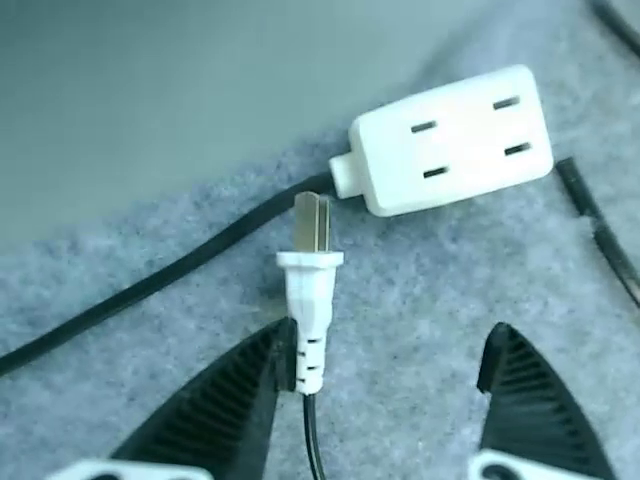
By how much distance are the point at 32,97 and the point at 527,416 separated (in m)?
0.142

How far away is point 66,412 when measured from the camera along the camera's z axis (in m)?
0.129

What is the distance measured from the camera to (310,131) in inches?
5.09

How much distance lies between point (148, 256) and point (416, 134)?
80 millimetres

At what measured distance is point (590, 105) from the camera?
0.449 ft

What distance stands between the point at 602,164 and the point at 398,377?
0.296ft

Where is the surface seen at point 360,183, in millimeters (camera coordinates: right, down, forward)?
(8, -15, 120)

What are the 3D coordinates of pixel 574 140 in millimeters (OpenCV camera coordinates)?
(74, -30, 137)

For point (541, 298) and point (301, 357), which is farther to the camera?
point (541, 298)

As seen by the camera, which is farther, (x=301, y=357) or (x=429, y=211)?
(x=429, y=211)

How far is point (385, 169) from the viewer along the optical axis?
0.370 ft

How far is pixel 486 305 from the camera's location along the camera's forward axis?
139 mm

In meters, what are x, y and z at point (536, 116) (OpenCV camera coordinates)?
(0.051, -0.031, 0.112)

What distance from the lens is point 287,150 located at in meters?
0.129

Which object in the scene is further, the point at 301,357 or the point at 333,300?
the point at 333,300

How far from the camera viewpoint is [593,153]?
0.453 feet

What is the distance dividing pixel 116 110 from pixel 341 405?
0.349ft

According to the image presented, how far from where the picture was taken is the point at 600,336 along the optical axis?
14.4cm

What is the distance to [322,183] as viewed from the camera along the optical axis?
130mm

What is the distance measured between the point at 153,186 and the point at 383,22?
8.0cm

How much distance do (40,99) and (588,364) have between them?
179 millimetres
